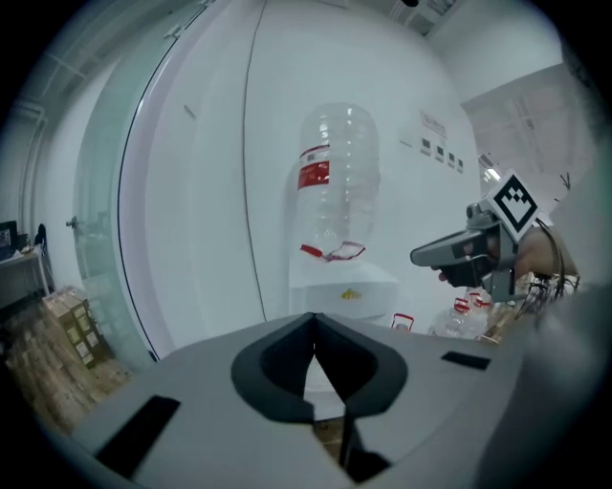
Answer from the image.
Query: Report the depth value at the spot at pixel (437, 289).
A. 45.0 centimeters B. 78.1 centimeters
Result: B. 78.1 centimeters
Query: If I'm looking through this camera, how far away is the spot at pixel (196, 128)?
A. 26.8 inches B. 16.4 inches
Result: B. 16.4 inches
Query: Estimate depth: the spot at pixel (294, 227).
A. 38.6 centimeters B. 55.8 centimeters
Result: B. 55.8 centimeters
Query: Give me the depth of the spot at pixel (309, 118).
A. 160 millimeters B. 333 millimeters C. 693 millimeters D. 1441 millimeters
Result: B. 333 millimeters
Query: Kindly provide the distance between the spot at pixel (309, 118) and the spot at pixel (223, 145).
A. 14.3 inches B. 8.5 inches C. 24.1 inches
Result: A. 14.3 inches
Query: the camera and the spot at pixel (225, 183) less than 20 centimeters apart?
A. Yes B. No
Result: B. No
